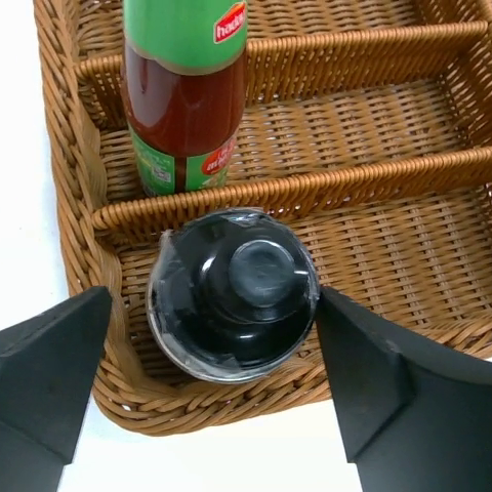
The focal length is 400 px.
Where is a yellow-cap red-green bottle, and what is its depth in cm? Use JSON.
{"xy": [185, 92], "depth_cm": 14.3}
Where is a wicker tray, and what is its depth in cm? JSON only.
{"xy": [395, 236], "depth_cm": 26.5}
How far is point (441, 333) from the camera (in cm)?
20.2
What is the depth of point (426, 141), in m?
0.28
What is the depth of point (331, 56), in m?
0.24
